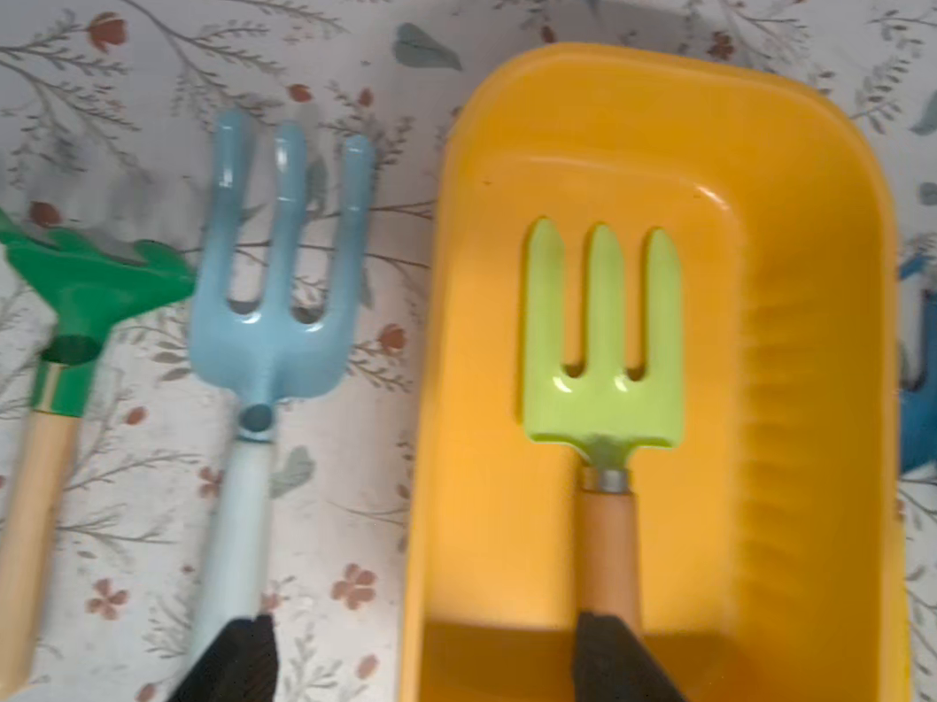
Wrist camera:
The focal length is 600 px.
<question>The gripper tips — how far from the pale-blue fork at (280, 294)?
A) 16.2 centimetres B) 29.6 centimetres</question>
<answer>A</answer>
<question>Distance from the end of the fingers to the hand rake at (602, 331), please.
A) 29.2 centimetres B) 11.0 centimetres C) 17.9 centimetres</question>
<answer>C</answer>
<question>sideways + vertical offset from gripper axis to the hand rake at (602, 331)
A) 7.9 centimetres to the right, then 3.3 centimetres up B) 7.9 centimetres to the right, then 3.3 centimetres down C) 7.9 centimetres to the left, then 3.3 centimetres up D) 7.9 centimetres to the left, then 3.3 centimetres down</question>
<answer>B</answer>
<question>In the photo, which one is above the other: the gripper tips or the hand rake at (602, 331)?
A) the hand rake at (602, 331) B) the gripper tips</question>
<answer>A</answer>
